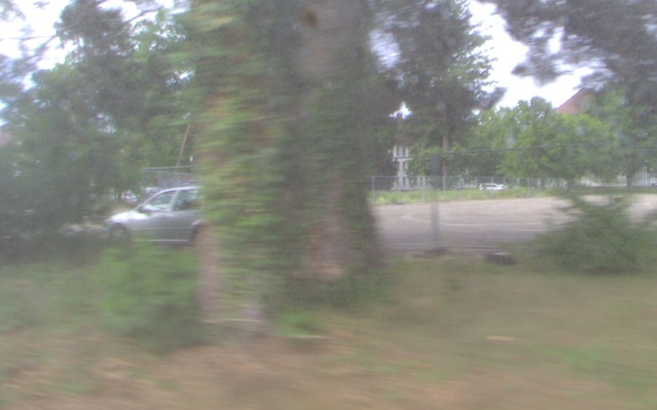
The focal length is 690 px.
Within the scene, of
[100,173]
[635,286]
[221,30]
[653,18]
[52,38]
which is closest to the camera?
[221,30]

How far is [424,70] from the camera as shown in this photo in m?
13.8

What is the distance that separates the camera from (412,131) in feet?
51.2

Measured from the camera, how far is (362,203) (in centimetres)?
715

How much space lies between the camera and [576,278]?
908cm

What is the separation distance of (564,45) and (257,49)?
10386 mm

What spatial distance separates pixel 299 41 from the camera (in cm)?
551

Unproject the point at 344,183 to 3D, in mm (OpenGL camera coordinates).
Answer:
(185, 215, -7129)

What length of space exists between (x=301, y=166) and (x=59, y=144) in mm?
8888

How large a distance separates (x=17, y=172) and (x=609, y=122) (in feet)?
33.9

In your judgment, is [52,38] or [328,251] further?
[52,38]

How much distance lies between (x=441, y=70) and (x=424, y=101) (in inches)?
34.8

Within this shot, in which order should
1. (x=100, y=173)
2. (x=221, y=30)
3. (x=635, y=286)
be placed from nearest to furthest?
(x=221, y=30), (x=635, y=286), (x=100, y=173)

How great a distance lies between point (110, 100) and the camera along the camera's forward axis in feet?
41.9

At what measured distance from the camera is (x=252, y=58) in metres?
4.85

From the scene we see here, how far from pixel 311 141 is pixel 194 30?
1.19m

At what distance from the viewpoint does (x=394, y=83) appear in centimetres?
1371

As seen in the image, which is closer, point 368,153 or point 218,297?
point 218,297

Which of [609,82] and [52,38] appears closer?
[52,38]

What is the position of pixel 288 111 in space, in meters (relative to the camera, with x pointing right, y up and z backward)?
(-0.28, 0.66, -5.11)

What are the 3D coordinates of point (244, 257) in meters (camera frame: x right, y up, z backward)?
(-0.58, -0.35, -4.91)

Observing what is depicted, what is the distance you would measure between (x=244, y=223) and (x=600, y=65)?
11312 mm

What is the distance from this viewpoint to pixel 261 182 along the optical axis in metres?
4.86
